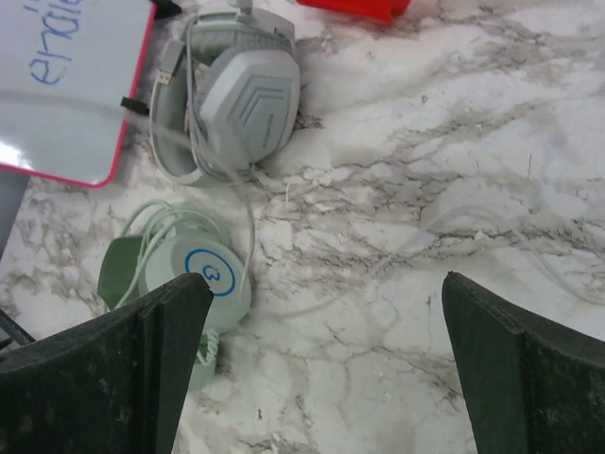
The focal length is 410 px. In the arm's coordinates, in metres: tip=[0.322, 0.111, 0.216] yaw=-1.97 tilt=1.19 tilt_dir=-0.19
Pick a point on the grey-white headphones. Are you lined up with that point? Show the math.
Grey-white headphones: at (238, 40)
Going straight down, the gripper lands at: (450, 314)
Gap right in the picture ≈ -0.149 m
Gap up in the picture ≈ 0.243 m
Picture right, in the arm's axes = (cos(yaw), sin(yaw)) = (cos(-1.97), sin(-1.97)) = (-0.389, -0.921)
Picture up, in the arm's axes = (-sin(yaw), cos(yaw)) = (0.921, -0.389)
Move = gap right · picture right + gap up · picture up = -0.149 · (-0.389, -0.921) + 0.243 · (0.921, -0.389) = (0.282, 0.043) m
New position = tip + move = (0.322, 0.111) + (0.282, 0.043) = (0.604, 0.154) m
Distance to move = √(0.282² + 0.043²) = 0.285 m
Lined up (within 0.02 m)? 0.285 ≥ 0.02, so no
